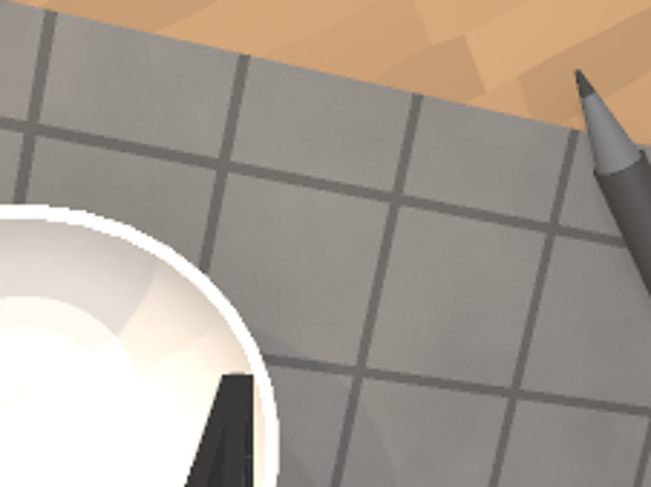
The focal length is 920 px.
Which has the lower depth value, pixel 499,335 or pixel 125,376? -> Pixel 125,376 sits closer.
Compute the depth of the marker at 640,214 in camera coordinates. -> Approximately 29.1 centimetres.
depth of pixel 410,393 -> I'd say 29.2 centimetres.
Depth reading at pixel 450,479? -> About 30.1 centimetres from the camera.
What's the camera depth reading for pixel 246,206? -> I'd say 26.7 centimetres.
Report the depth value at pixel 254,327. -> Depth: 27.3 centimetres.
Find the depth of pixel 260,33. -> Around 26.2 centimetres.
